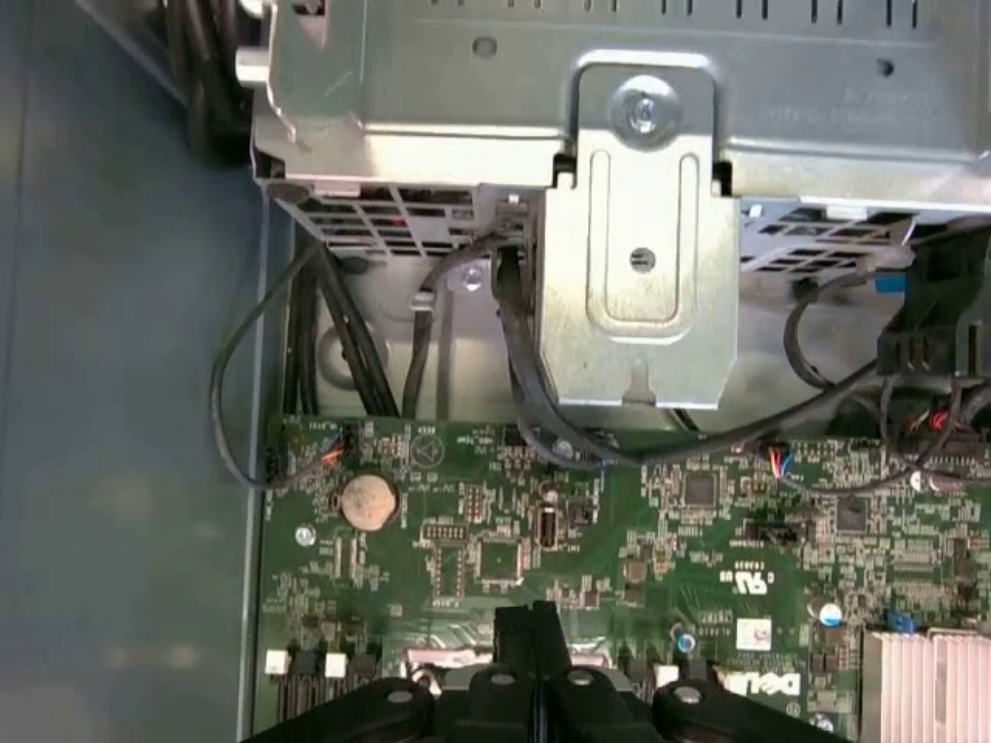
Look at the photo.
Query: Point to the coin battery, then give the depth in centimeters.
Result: (x=369, y=496), 22 cm
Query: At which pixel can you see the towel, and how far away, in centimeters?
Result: I can't find the towel in this picture.
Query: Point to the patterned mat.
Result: I can't find the patterned mat in this picture.
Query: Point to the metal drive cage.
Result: (x=635, y=232)
